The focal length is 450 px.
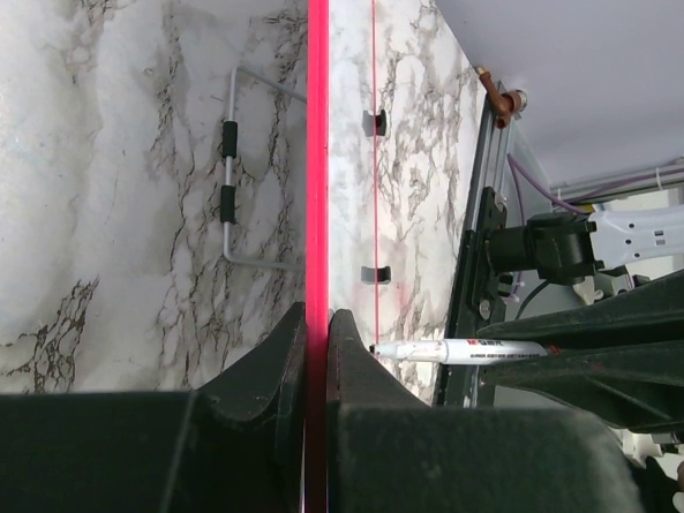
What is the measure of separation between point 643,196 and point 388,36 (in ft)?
2.189

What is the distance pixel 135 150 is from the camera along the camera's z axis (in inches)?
11.11

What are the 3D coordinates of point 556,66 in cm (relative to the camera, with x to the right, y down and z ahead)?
(33.6, -29.8, 71.0)

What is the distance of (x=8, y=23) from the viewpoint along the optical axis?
0.238 meters

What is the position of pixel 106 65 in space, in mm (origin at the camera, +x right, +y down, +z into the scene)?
(-145, -117, 275)

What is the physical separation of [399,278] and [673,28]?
0.534 m

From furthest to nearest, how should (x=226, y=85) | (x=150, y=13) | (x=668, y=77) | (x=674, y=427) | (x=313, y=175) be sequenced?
(x=668, y=77) → (x=226, y=85) → (x=150, y=13) → (x=674, y=427) → (x=313, y=175)

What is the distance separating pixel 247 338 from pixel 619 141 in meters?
0.789

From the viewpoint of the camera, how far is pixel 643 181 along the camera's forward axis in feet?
2.778

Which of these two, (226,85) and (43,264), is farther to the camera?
(226,85)

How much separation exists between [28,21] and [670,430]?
1.230 feet

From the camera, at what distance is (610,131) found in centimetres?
79.7

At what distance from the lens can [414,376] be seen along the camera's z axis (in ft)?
1.598

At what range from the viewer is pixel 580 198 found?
3.004ft

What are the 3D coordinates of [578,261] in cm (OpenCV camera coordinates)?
(28.1, 0.6, 53.7)

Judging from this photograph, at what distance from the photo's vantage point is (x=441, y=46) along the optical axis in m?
0.628

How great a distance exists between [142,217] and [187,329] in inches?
3.04

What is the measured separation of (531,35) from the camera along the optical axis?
0.676 m

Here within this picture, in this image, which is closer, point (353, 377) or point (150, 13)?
point (353, 377)

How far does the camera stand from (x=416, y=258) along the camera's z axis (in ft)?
1.695

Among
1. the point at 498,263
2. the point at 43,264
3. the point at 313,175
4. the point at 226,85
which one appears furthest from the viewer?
the point at 498,263

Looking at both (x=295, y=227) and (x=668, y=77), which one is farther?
(x=668, y=77)

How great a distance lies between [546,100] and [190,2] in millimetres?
641
